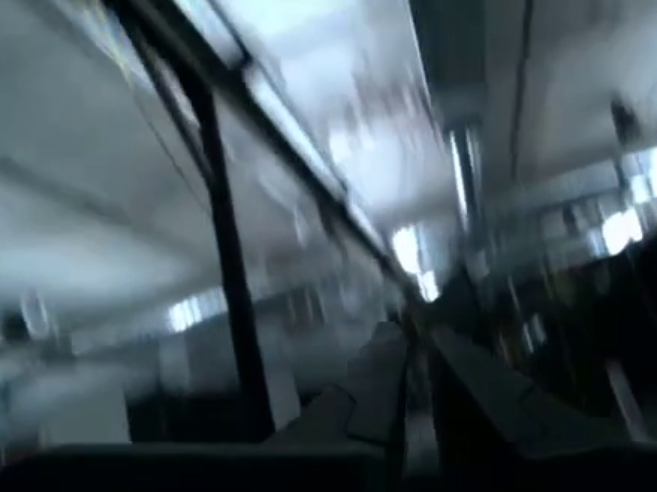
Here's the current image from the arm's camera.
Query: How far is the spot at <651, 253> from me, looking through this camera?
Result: 2.820 metres
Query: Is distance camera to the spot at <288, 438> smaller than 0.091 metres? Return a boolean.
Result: true
